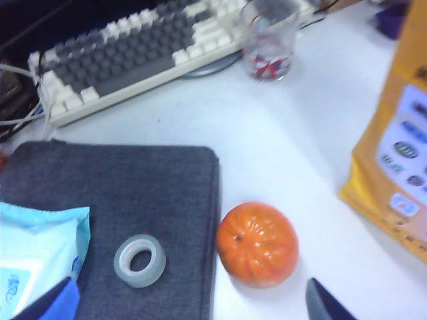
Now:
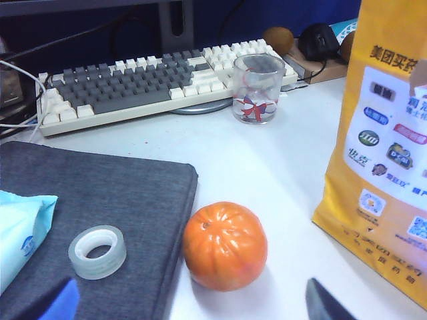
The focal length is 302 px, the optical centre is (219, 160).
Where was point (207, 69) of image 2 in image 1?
[209, 17]
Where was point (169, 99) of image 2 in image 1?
[174, 65]
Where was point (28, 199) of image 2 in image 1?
[62, 215]
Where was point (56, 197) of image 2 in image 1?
[88, 208]
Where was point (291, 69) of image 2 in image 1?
[306, 4]
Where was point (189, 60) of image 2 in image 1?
[187, 9]
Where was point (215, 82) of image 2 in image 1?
[221, 36]
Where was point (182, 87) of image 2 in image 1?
[186, 48]
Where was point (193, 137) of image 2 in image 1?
[206, 106]
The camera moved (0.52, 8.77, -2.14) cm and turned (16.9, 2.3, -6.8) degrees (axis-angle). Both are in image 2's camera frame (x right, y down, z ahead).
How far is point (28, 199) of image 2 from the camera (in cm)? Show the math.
In image 1: (62, 215)
Lens distortion: small
With the camera's turn undone = (62, 215) rotated by (-16.9, -2.3, 6.8) degrees = (18, 294)
Shift in y = 294 − 199 = 95 px
Pixels from centre = 294 − 160 = 134 px
Depth = (focal length × move down − pixels from centre × move ahead) ÷ shift = (302 × 8.77 − 134 × (-2.14)) ÷ 95 = (2648.54 − (-286.76)) ÷ 95 = 2935.3 ÷ 95 = 30.9 cm
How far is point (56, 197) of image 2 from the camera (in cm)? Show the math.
In image 1: (88, 208)
Lens distortion: small
With the camera's turn undone = (88, 208) rotated by (-16.9, -2.3, 6.8) degrees = (50, 289)
Shift in y = 289 − 197 = 92 px
Pixels from centre = 289 − 160 = 129 px
Depth = (focal length × move down − pixels from centre × move ahead) ÷ shift = (302 × 8.77 − 129 × (-2.14)) ÷ 92 = (2648.54 − (-276.06)) ÷ 92 = 2924.6 ÷ 92 = 31.8 cm
